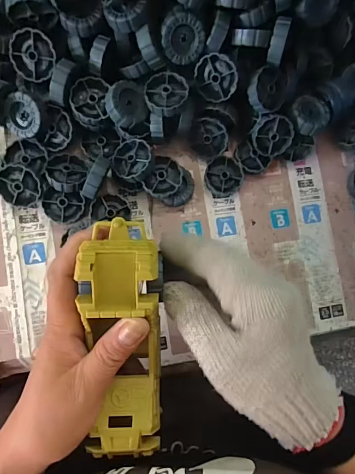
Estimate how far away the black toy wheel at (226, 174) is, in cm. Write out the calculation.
Edges: (224, 155), (224, 198)
Physical size ≈ 4.4 cm
Size in the image = 198 - 155 = 43 px
Focal length ≈ 360 px
Distance from the camera = focal length * physical size / size in the image = 360 * 4.4 / 43 = 36.8 cm
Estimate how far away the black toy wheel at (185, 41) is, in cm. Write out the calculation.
Edges: (182, 10), (182, 66)
Physical size ≈ 4.8 cm
Size in the image = 66 - 10 = 56 px
Distance from the camera = focal length * physical size / size in the image = 360 * 4.8 / 56 = 30.9 cm
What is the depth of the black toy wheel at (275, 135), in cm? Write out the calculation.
Edges: (272, 114), (272, 158)
Physical size ≈ 4.4 cm
Size in the image = 158 - 114 = 44 px
Distance from the camera = focal length * physical size / size in the image = 360 * 4.4 / 44 = 36.0 cm
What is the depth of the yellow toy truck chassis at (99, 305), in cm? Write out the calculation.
Edges: (117, 217), (117, 455)
Physical size ≈ 16.6 cm
Size in the image = 455 - 217 = 238 px
Distance from the camera = focal length * physical size / size in the image = 360 * 16.6 / 238 = 25.1 cm
